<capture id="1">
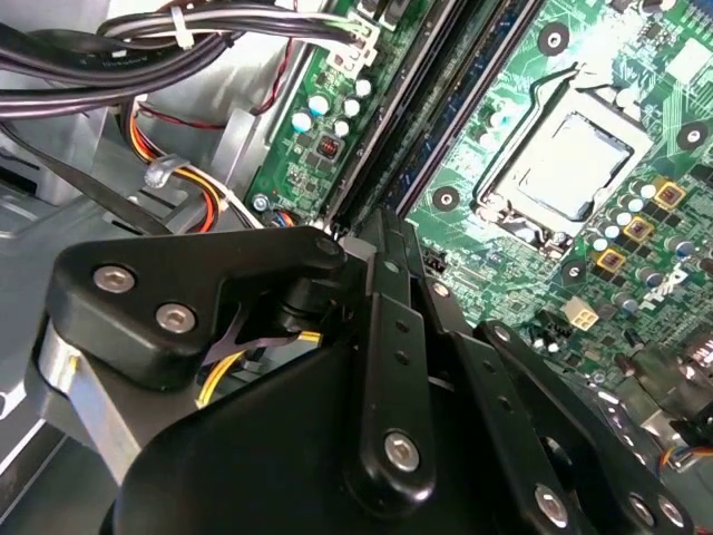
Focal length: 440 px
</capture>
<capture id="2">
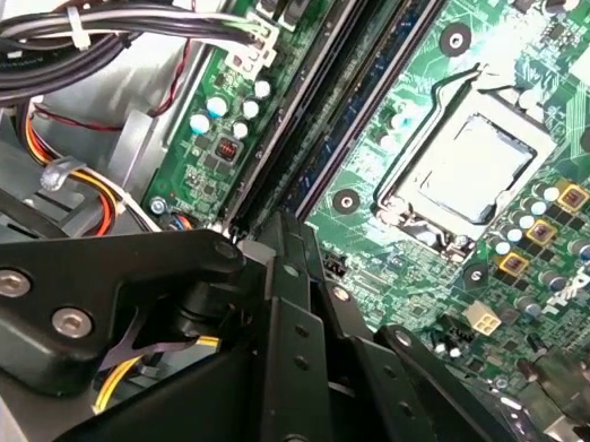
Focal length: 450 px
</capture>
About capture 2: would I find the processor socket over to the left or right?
right
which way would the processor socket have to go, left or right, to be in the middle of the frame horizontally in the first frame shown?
left
